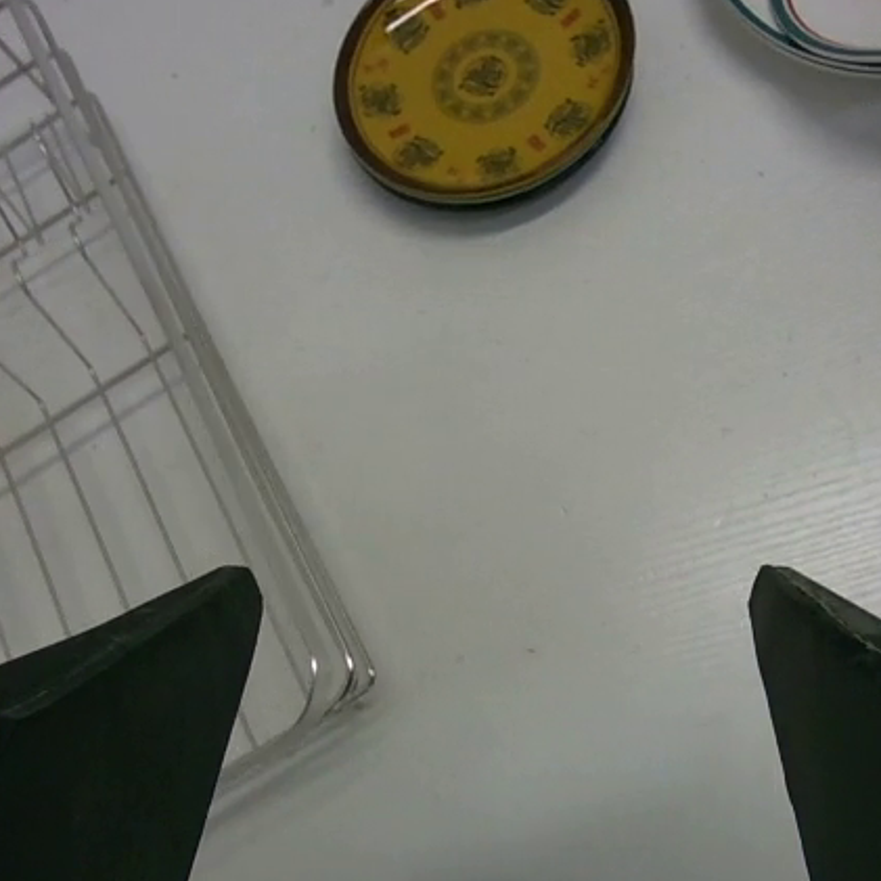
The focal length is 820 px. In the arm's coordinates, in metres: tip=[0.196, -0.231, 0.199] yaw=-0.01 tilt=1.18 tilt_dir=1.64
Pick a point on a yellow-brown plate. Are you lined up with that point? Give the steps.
Yellow-brown plate: pixel (484, 82)
Going straight down, the gripper lands at: (603, 652)
Offset right in the image ≈ -0.050 m
Offset up in the image ≈ 0.275 m
Image right, in the arm's axes = (cos(yaw), sin(yaw)) = (cos(-0.01), sin(-0.01)) = (1.000, -0.010)
Image up, in the arm's axes = (-sin(yaw), cos(yaw)) = (0.010, 1.000)
Move = offset right * image right + offset up * image up = -0.050 * (1.000, -0.010) + 0.275 * (0.010, 1.000) = (-0.047, 0.276) m
Goal = tip + move = (0.196, -0.231) + (-0.047, 0.276) = (0.149, 0.045) m
Distance to move = sqrt((-0.047)^2 + 0.276^2) = 0.280 m
Lined up (within 0.02 m)? 0.280 >= 0.02, so no
